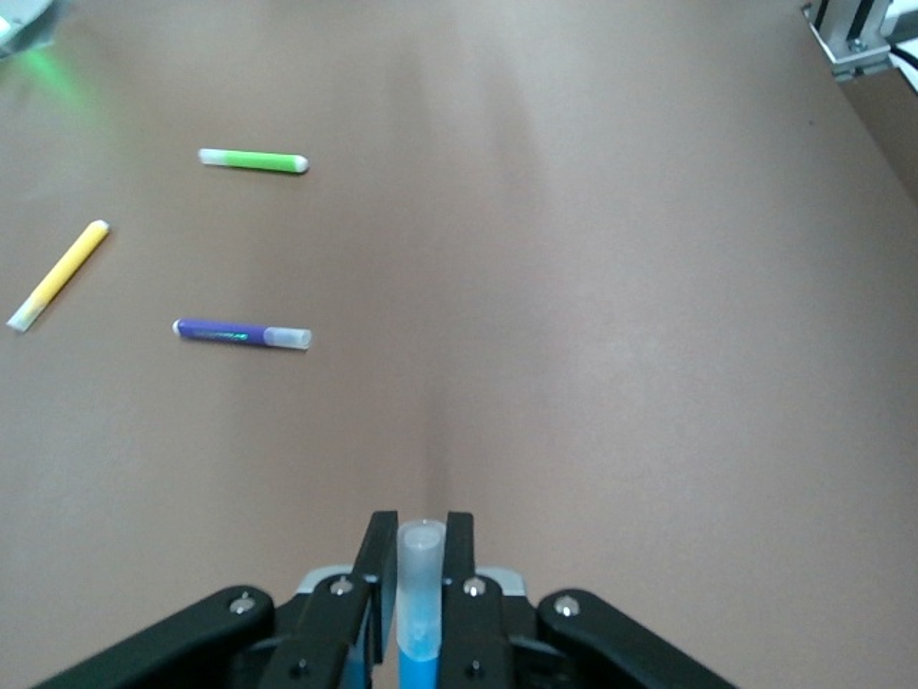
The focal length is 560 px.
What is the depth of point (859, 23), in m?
0.42
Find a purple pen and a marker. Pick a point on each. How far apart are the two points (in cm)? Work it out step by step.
Purple pen: at (244, 333), depth: about 45.6 cm
Marker: at (96, 230), depth: about 56.8 cm
Offset in the image plane: about 22.7 cm
Depth offset = 56.8 - 45.6 = 11.2 cm
Distance = sqrt(offset in the image plane^2 + depth offset^2) = sqrt(22.7^2 + 11.2^2) = 25.3 cm
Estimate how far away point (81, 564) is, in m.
0.41
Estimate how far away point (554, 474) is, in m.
0.35
